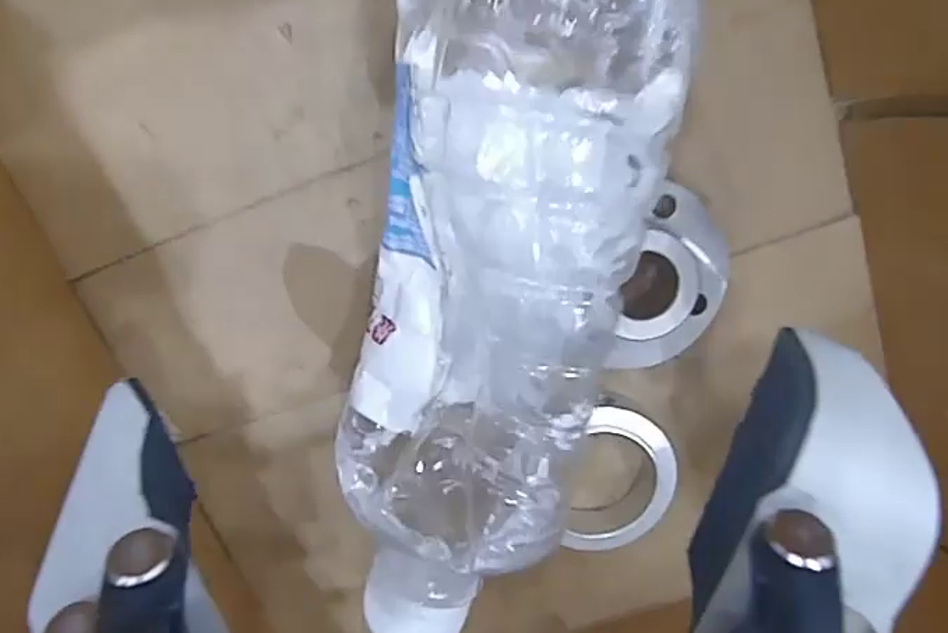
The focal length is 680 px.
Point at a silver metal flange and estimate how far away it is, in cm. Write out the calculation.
Pixel: (675, 292)
Opposite edges: (644, 367), (705, 208)
Apparent span = √((705 − 644)² + (367 − 208)²) = 170 px
Real span ≈ 4.9 cm
Depth = focal length × real span ÷ apparent span = 680 × 4.9 ÷ 170 = 19.6 cm
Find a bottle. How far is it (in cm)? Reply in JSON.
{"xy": [543, 31], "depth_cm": 13.3}
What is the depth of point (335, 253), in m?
0.197
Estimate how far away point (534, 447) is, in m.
0.166
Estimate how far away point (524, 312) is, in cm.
15.1
